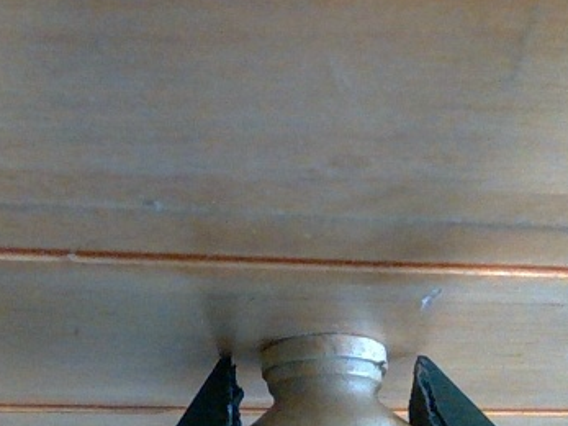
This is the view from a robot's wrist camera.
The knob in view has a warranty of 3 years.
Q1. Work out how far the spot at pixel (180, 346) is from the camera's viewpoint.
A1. 9.0 cm.

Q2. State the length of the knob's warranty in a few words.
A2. 3 years

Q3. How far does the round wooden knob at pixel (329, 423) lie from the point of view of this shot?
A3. 8.3 cm.

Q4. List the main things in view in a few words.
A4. Wooden panels, a knob, dark gripper fingertips

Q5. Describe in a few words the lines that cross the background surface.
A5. Thin, horizontal, reddish-brown lines

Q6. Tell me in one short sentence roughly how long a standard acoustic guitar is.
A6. A standard acoustic guitar is about one metre long.

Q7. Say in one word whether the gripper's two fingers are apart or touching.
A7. Apart

